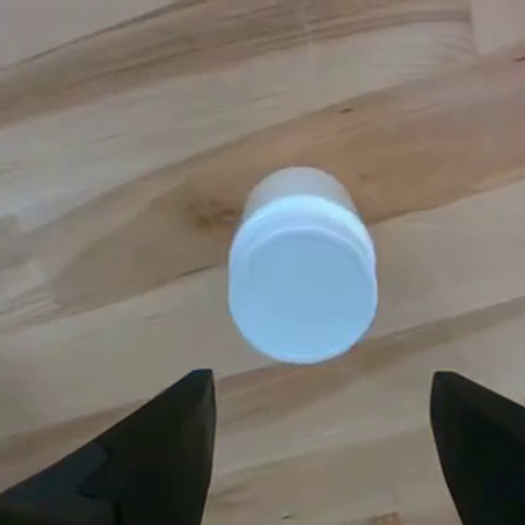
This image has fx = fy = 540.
What's the round cap's width?
Answer:
approx. 3.5cm
